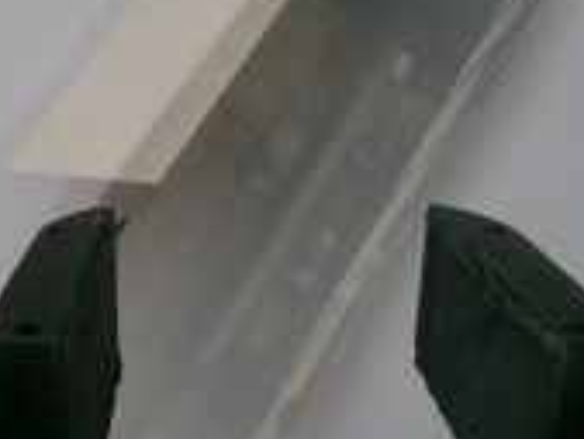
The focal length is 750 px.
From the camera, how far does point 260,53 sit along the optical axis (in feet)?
0.933

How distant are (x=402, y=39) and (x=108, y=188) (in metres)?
0.118

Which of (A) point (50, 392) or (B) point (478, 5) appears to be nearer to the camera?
(A) point (50, 392)

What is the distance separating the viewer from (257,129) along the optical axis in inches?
10.50

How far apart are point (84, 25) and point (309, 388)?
0.631 feet

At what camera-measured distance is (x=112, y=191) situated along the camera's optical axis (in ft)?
0.881

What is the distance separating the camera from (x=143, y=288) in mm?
245

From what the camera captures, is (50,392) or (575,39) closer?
(50,392)

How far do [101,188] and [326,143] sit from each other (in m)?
0.084

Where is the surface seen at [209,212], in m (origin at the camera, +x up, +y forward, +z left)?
(0.002, 0.254, 0.029)

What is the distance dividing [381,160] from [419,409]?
0.082m

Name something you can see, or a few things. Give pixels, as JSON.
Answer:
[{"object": "clear stand", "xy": [305, 157]}]

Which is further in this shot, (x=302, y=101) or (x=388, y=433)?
(x=302, y=101)

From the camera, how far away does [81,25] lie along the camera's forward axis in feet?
1.044

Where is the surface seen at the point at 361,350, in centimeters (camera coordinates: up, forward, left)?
(-3.8, 21.9, -1.9)

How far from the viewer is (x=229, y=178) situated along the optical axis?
26.0cm

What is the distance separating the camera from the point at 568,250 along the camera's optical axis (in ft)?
0.725

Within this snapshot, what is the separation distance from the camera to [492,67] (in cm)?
25.7
